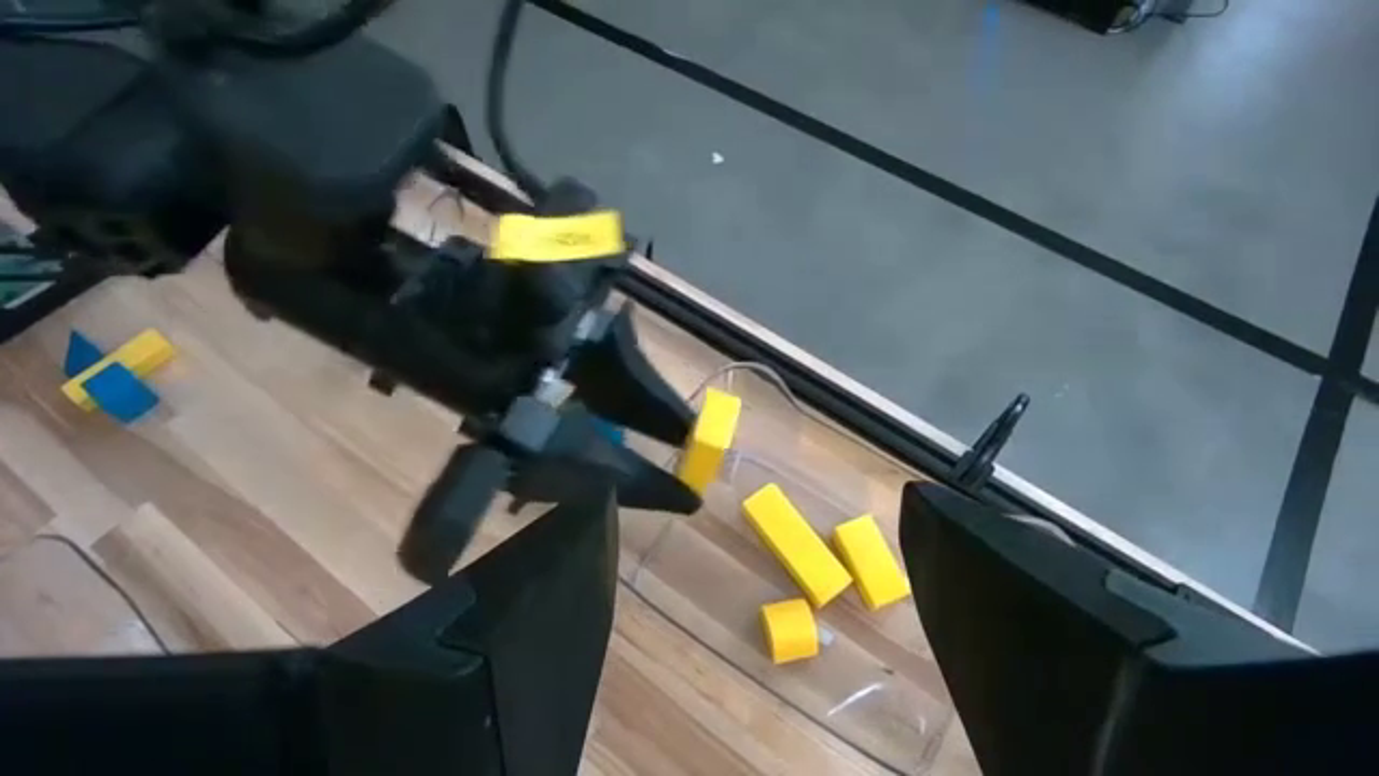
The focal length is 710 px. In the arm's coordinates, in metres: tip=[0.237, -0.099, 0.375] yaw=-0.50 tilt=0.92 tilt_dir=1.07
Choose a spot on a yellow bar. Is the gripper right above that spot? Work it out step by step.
Yellow bar: at (712, 438)
Going straight down, the gripper lands at: (720, 750)
Offset right in the image ~ -0.007 m
Offset up in the image ~ 0.111 m
Image right, in the arm's axes = (cos(yaw), sin(yaw)) = (cos(-0.50), sin(-0.50)) = (0.878, -0.479)
Image up, in the arm's axes = (-sin(yaw), cos(yaw)) = (0.479, 0.878)
Move = offset right * image right + offset up * image up = -0.007 * (0.878, -0.479) + 0.111 * (0.479, 0.878) = (0.047, 0.101) m
Target = tip + move = (0.237, -0.099) + (0.047, 0.101) = (0.284, 0.002) m
Length of the move = sqrt(0.047**2 + 0.101**2) = 0.111 m
Lined up (within 0.02 m)? 0.111 >= 0.02, so no
